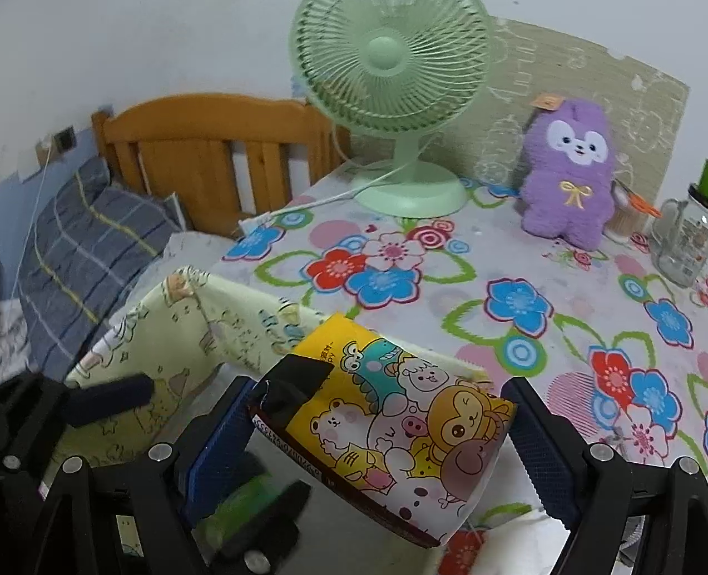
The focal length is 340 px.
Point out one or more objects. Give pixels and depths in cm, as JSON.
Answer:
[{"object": "yellow pack", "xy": [399, 425], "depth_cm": 9.0}, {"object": "green pack", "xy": [249, 503], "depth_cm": 16.6}, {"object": "cloth", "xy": [549, 309], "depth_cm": 30.4}, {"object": "box", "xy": [182, 330], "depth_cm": 20.6}]

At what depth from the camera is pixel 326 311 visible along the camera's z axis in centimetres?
30.9

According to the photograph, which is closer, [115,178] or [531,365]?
[531,365]

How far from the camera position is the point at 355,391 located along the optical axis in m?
0.098

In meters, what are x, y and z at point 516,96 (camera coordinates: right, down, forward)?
(0.243, -0.294, 0.422)

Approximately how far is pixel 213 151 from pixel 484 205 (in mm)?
601

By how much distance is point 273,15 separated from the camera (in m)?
0.473

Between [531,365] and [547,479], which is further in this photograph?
[531,365]

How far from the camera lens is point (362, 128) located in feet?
1.180

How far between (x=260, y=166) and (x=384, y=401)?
0.682 metres

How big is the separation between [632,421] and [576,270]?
207 millimetres

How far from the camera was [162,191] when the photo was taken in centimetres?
87.2

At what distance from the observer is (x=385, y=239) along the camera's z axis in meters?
0.396

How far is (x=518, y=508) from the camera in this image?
16.8 cm

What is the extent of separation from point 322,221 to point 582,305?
32.4cm

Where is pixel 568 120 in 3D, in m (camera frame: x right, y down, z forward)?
(0.288, -0.232, 0.360)

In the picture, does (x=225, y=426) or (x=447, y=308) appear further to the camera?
(x=447, y=308)

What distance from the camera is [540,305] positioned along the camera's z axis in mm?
308
